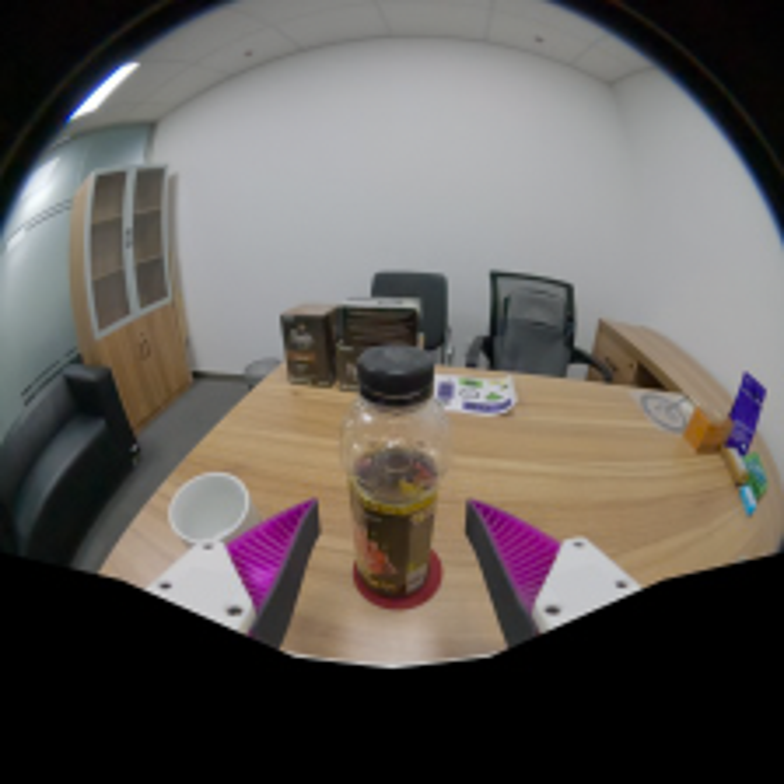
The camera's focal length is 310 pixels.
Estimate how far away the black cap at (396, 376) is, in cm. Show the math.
Real size ≈ 3.6 cm
Edges: (358, 376), (432, 376)
Apparent size = 432 - 358 = 74 px
Distance = focal length × real size / apparent size = 310 × 3.6 / 74 = 15.1 cm
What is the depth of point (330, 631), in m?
0.208
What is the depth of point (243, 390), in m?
2.104
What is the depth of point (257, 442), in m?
0.451
